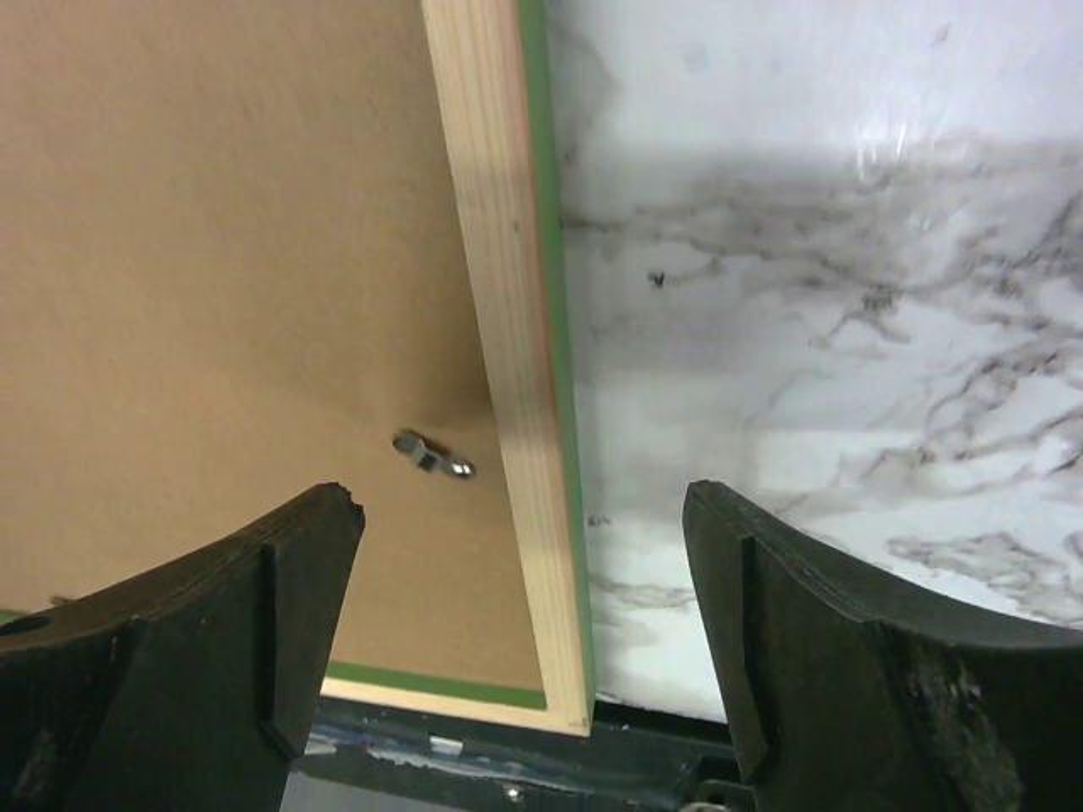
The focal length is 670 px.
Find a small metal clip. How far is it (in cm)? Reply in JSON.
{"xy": [427, 455], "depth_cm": 17.6}
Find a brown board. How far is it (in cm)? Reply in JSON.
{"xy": [234, 295], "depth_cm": 15.8}
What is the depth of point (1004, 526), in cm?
16.7
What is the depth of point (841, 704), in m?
0.07
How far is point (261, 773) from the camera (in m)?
0.10
